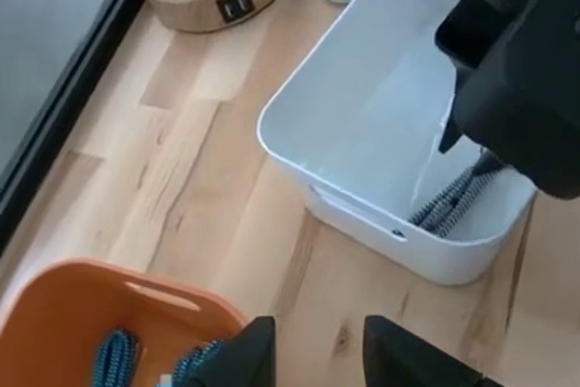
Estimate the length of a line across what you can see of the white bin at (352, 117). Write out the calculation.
Real size ≈ 15.2 cm
Opposite edges: (321, 41), (525, 209)
Apparent size = √((525 − 321)² + (209 − 41)²) = 264 px
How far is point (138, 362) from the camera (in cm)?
30.7
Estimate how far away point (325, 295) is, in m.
0.298
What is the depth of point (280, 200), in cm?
33.3
